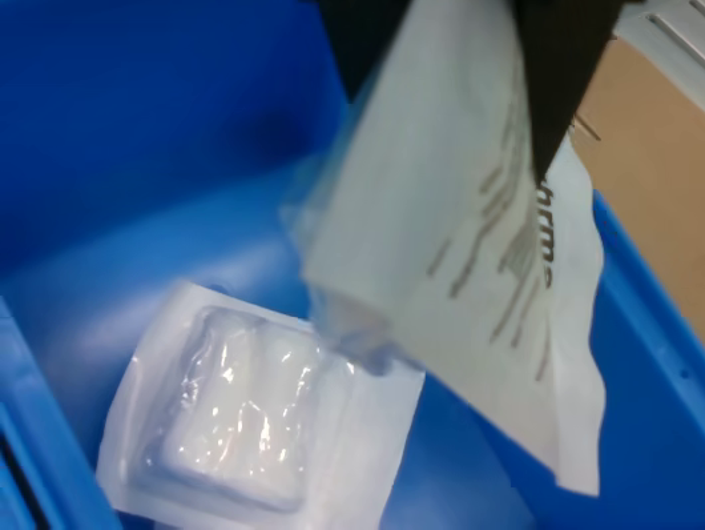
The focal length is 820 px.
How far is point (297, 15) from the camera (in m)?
0.267
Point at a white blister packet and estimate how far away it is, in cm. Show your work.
Pixel: (241, 426)
Edge pixels: (120, 385), (394, 476)
Size in pixels = sqrt((394 - 120)^2 + (476 - 385)^2) = 289 px
True size: about 8.6 cm
Distance from the camera = focal length * true size / size in pixels = 820 * 8.6 / 289 = 24.4 cm
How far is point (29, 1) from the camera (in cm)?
20.2
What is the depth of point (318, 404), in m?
0.245
